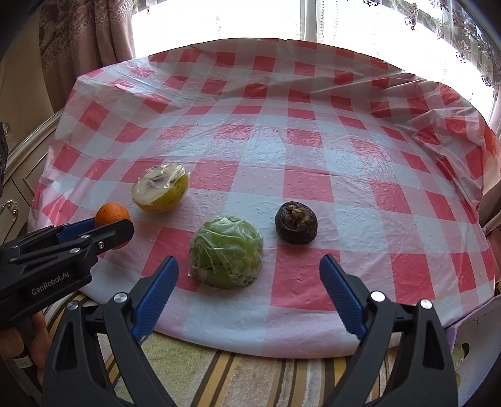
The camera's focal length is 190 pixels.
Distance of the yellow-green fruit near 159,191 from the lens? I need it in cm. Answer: 17 cm.
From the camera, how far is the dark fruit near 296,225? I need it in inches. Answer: 6 in.
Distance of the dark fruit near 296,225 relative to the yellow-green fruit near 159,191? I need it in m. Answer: 0.13 m.
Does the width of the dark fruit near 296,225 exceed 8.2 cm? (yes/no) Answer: No.
